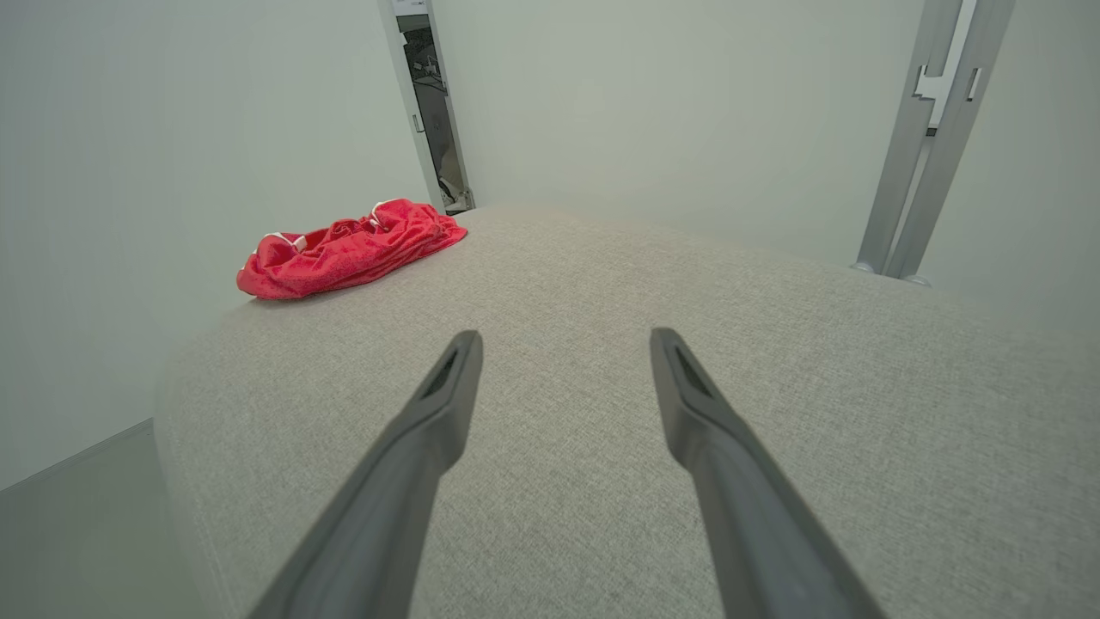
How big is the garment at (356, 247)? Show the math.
Real span: about 24.8 cm
Opposite edges: (237, 281), (454, 220)
Span in the image = sqrt((454 - 237)^2 + (281 - 220)^2) = 225 px
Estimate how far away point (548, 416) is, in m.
0.25
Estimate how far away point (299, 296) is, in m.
0.43
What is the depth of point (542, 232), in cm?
51.1
